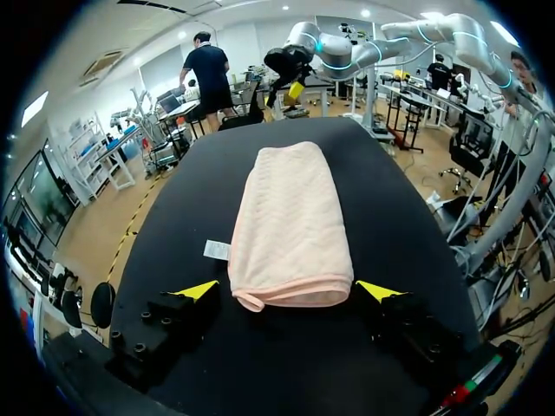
What's the actual width across the towel at (x=290, y=224), in cm? Use a full sentence. The true width of the towel at (x=290, y=224) is 16.3 cm.
